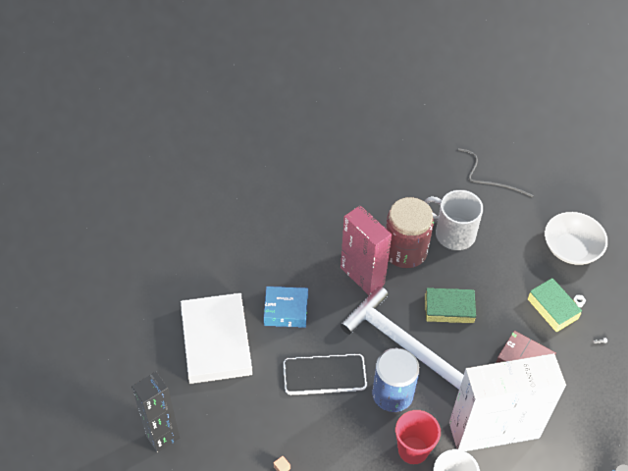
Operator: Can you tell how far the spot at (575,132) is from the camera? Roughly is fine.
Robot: About 2.2 m.
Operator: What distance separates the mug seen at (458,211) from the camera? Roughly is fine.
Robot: It's 2.0 m away.
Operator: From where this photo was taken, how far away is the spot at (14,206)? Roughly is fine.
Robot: Somewhere near 2.0 m.
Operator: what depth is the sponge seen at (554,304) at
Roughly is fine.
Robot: The depth is 1.9 m.
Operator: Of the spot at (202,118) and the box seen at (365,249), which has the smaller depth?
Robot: The box seen at (365,249) is closer.
